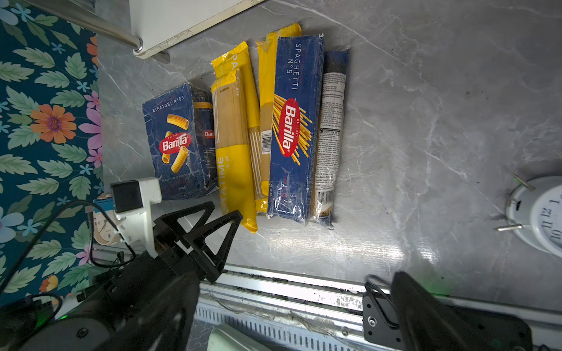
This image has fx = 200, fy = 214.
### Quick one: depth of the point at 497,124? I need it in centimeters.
26.2 cm

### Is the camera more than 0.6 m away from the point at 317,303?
nope

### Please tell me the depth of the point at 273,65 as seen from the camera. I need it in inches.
13.7 in

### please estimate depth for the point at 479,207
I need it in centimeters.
27.0 cm

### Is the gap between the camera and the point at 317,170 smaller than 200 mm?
nope

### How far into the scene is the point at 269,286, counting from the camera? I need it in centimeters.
39.1 cm

